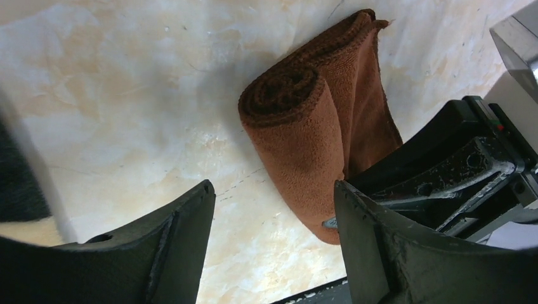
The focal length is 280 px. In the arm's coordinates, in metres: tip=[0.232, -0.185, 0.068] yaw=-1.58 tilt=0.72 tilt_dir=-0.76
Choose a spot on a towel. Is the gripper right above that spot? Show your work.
Towel: at (316, 120)
Spot straight below the gripper: (232, 154)
Error right in the image ≈ 0.029 m
Error up in the image ≈ 0.034 m
Image right, in the arm's axes = (cos(yaw), sin(yaw)) = (cos(-1.58), sin(-1.58)) = (-0.009, -1.000)
Image up, in the arm's axes = (-sin(yaw), cos(yaw)) = (1.000, -0.009)
Move = error right × image right + error up × image up = 0.029 × (-0.009, -1.000) + 0.034 × (1.000, -0.009) = (0.034, -0.029) m
Target = tip + move = (0.232, -0.185) + (0.034, -0.029) = (0.266, -0.214) m
Distance to move = √(0.034² + (-0.029)²) = 0.045 m
Lined up (within 0.02 m)? 0.045 ≥ 0.02, so no
